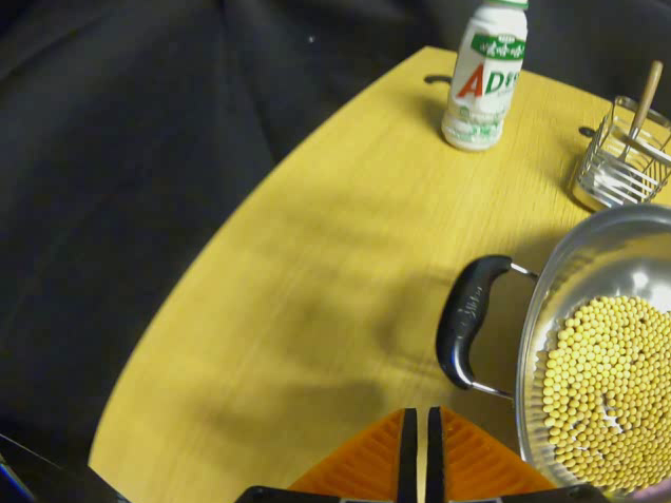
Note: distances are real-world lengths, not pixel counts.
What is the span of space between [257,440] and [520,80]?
0.60 metres

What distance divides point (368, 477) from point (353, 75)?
0.77 metres

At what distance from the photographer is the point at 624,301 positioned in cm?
18.3

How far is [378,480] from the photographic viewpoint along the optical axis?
78 mm

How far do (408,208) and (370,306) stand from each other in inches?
3.98

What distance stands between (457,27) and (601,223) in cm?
53.0

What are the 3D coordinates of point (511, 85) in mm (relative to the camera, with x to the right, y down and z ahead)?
(143, -169, 233)

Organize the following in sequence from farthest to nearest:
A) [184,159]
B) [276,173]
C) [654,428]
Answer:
1. [184,159]
2. [276,173]
3. [654,428]

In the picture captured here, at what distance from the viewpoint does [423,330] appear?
206 millimetres

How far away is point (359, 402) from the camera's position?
183 millimetres

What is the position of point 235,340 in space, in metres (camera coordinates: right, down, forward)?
(-0.069, 0.065, 0.214)

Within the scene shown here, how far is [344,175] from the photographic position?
296 millimetres

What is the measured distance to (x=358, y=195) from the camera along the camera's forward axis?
0.28 m

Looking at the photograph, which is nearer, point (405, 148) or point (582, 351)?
point (582, 351)

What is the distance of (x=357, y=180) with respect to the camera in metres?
0.29

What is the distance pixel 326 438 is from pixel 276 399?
1.58 inches

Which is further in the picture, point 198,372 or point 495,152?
point 495,152

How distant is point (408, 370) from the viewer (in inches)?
7.54

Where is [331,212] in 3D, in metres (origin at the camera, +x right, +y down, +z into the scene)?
(-0.004, -0.035, 0.271)

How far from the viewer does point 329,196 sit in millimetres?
281

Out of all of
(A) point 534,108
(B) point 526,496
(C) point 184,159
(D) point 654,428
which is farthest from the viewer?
(C) point 184,159

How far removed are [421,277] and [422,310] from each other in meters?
0.03

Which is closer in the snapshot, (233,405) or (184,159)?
(233,405)
